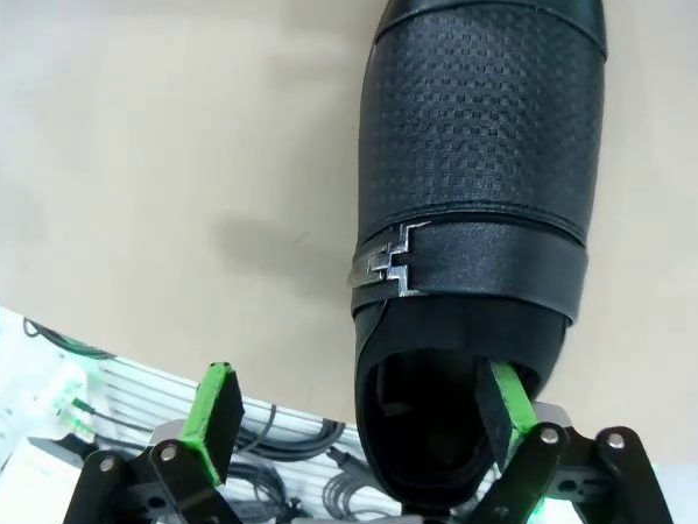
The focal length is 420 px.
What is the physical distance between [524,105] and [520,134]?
0.034ft

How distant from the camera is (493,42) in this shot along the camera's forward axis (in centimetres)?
12.0

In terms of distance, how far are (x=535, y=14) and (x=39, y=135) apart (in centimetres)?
27.0

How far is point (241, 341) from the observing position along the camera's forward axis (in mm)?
255

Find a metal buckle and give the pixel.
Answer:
(388, 268)

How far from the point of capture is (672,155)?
166 millimetres

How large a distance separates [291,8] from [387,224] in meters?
0.110

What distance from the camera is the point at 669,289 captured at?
0.656 ft

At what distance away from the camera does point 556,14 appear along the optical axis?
0.376 feet

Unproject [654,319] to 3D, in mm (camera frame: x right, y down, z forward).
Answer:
(188, 34, 211)

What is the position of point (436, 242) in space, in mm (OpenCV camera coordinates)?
(26, -6, 123)

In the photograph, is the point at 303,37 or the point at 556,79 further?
the point at 303,37

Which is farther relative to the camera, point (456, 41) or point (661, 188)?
point (661, 188)

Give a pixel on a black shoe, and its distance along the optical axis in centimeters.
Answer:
(479, 155), 12.2 centimeters

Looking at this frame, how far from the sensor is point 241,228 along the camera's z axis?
0.218m

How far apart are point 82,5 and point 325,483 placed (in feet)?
2.023

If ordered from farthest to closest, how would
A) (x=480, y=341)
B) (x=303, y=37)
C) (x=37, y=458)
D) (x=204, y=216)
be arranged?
(x=37, y=458), (x=204, y=216), (x=303, y=37), (x=480, y=341)

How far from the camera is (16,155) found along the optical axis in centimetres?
21.2

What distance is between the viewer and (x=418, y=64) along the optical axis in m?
0.130
